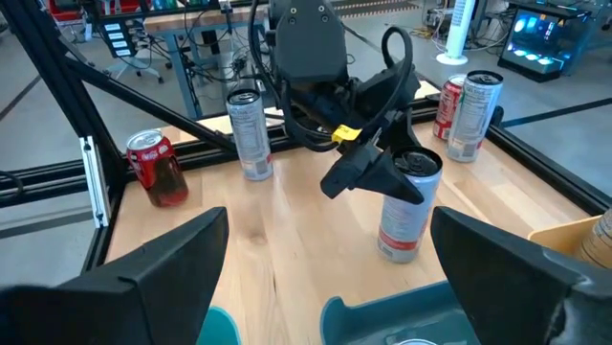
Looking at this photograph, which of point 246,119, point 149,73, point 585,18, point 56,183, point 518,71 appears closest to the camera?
point 246,119

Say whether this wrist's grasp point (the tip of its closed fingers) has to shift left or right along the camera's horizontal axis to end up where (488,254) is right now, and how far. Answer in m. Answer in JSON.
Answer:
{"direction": "right", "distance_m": 0.037}

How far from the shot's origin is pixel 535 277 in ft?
0.21

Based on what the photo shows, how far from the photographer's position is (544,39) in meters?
2.67

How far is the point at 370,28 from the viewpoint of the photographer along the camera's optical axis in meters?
4.02

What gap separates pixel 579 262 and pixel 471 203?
1.577 ft

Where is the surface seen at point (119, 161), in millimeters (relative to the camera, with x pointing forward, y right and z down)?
(571, -345, -19)

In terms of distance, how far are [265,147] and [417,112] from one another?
37.9 cm

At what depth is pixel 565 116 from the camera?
7.518 feet

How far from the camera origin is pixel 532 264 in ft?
0.22

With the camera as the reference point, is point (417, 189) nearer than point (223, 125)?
Yes

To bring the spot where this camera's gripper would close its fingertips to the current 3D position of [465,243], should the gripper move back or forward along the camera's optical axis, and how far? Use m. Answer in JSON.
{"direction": "back", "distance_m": 0.021}

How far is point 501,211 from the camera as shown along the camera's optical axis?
48.3cm

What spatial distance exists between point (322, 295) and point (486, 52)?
12.100ft

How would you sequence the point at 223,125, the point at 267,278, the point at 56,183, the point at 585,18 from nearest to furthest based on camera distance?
the point at 267,278
the point at 56,183
the point at 223,125
the point at 585,18

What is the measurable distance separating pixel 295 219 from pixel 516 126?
7.701 feet

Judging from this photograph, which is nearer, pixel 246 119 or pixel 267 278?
pixel 267 278

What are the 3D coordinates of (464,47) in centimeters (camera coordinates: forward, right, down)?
(332.0, 172.6, -134.1)

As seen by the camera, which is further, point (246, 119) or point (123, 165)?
point (123, 165)

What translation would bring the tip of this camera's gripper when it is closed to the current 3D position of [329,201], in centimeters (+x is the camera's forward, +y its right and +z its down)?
(41.2, 3.1, 3.2)

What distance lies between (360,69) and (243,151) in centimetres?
282.3

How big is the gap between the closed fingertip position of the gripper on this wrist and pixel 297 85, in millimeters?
225

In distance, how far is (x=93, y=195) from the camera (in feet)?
1.66

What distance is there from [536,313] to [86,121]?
0.62 metres

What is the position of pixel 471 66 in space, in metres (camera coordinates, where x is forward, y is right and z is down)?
(2.945, 1.603, -1.006)

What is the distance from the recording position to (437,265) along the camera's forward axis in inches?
16.37

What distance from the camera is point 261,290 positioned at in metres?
0.40
